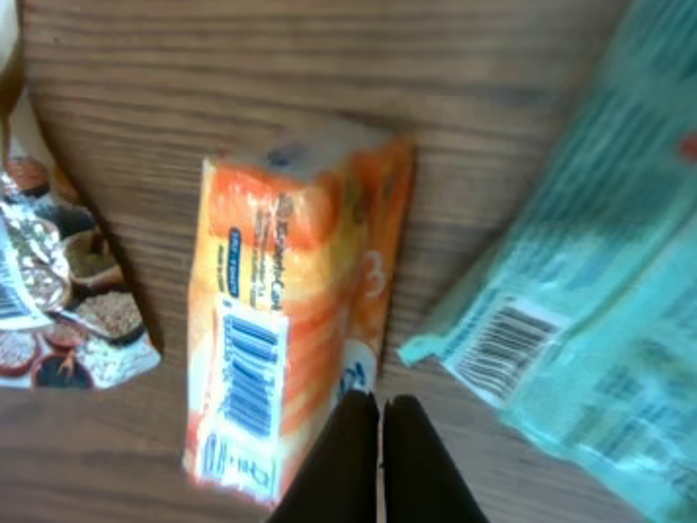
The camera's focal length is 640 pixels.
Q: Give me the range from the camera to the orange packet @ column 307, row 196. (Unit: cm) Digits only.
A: 11.2
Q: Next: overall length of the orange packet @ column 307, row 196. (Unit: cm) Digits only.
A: 7.9
